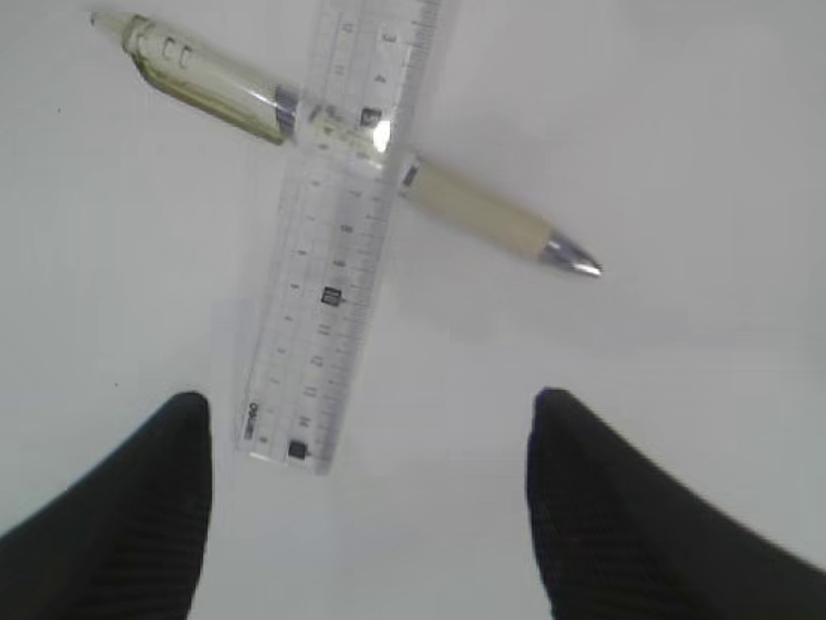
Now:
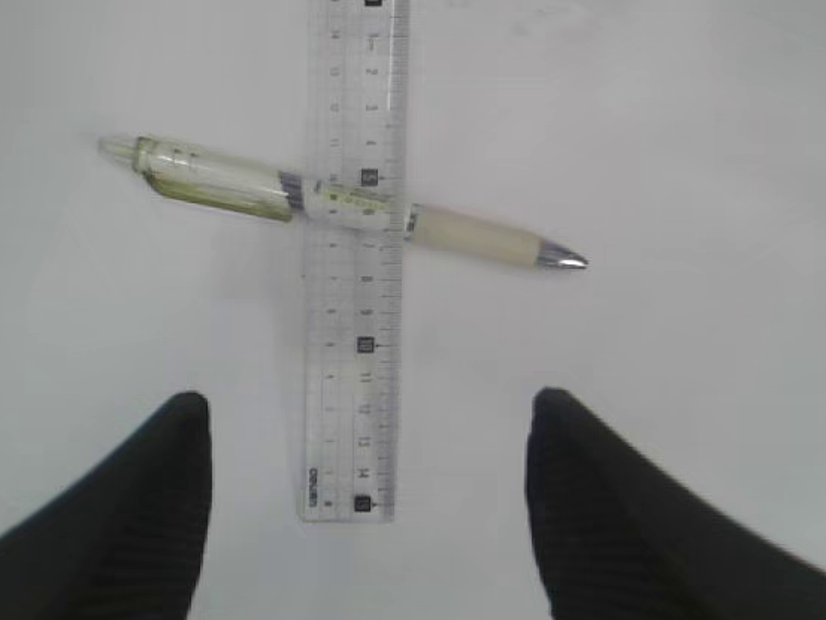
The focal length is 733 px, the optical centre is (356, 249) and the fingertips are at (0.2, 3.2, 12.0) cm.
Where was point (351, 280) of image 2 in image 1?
[330, 225]
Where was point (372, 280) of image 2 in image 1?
[351, 231]
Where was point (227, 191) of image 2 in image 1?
[217, 97]
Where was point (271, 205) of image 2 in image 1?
[260, 123]
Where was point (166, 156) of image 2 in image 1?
[158, 43]
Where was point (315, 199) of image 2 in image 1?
[307, 129]
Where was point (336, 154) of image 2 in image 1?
[339, 83]
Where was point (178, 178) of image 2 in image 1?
[168, 71]
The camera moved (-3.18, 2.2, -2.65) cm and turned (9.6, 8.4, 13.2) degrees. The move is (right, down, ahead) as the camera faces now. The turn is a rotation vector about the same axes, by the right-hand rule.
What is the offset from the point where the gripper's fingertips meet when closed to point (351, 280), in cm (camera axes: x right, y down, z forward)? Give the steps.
Same point in image 1: (330, 225)
Lens distortion: small
Without the rotation = (330, 225) rotated by (-9.6, -8.4, -13.2) degrees = (230, 368)
Disparity in x = 230 - 351 = -121 px
Pixels from centre = 230 - 356 = -126 px
Depth = (focal length * move right - pixels from centre * move ahead) / disparity = (733 * (-3.18) - (-126) * (-2.65)) / (-121) = (-2330.94 - 333.9) / (-121) = -2664.84 / (-121) = 22.0 cm
Right of the camera = (x - centre x) * depth / focal length = (351 - 356) * 22.0 / 733 = -0.2 cm
Down from the camera = (y - centre y) * depth / focal length = (280 - 249) * 22.0 / 733 = 0.9 cm
Offset = (right, down, depth) - fingertips = (-0.2, 0.9, 22.0) - (0.2, 3.2, 12.0) = (-0.4, -2.3, 10.0) cm
Would the fingertips close on that exact spot? no
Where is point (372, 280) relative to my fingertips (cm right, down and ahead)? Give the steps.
Same point in image 1: (351, 231)
Lens distortion: small
Without the rotation = (351, 231) rotated by (-9.6, -8.4, -13.2) degrees = (253, 368)
Disparity in x = 253 - 372 = -119 px
Pixels from centre = 253 - 356 = -103 px
Depth = (focal length * move right - pixels from centre * move ahead) / disparity = (733 * (-3.18) - (-103) * (-2.65)) / (-119) = (-2330.94 - 272.95) / (-119) = -2603.89 / (-119) = 21.9 cm
Right of the camera = (x - centre x) * depth / focal length = (372 - 356) * 21.9 / 733 = 0.5 cm
Down from the camera = (y - centre y) * depth / focal length = (280 - 249) * 21.9 / 733 = 0.9 cm
Offset = (right, down, depth) - fingertips = (0.5, 0.9, 21.9) - (0.2, 3.2, 12.0) = (0.3, -2.3, 9.9) cm
Would the fingertips close on that exact spot? no
